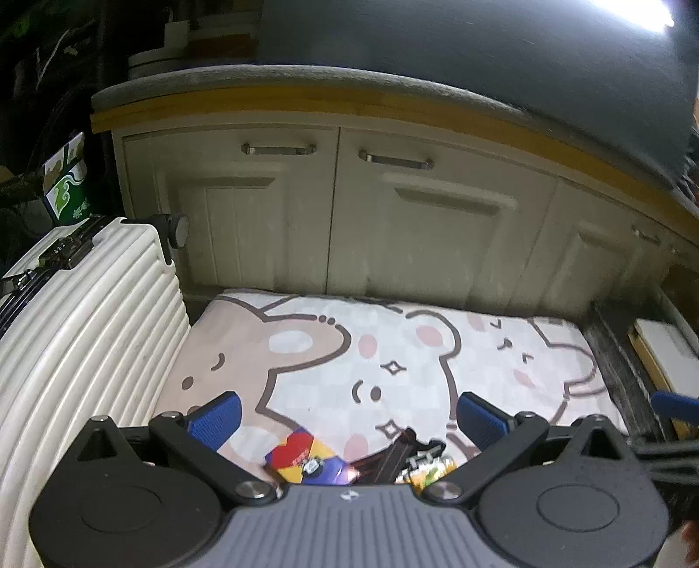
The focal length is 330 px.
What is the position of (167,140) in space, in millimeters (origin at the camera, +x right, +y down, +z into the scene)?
(-271, -267, 377)

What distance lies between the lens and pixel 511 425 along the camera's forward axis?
0.321ft

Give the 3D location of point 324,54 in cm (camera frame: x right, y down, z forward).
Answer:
(-3.0, -31.5, 29.3)

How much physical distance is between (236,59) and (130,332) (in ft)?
1.195

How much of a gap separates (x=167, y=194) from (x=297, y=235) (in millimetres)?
230

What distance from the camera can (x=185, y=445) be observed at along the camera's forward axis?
7.6 centimetres

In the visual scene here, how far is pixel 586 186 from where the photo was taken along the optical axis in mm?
400

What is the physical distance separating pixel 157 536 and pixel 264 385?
1.267 ft

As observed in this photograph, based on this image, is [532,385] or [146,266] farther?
[532,385]

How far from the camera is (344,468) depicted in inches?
12.58

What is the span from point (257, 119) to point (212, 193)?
0.461ft

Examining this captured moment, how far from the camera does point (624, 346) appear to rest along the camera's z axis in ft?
1.457

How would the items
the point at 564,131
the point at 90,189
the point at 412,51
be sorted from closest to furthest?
the point at 412,51 < the point at 564,131 < the point at 90,189

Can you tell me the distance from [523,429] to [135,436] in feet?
0.393

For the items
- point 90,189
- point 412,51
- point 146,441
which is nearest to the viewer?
point 146,441

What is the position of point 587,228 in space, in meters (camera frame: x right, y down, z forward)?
(0.423, -0.165, 0.454)

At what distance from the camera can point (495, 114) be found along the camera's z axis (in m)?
0.324

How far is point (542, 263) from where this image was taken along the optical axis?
513 millimetres

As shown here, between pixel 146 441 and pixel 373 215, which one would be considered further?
pixel 373 215

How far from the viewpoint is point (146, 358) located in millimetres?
361

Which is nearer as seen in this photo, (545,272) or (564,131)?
(564,131)

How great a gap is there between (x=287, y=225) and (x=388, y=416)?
316 mm

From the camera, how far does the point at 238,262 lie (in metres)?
0.528
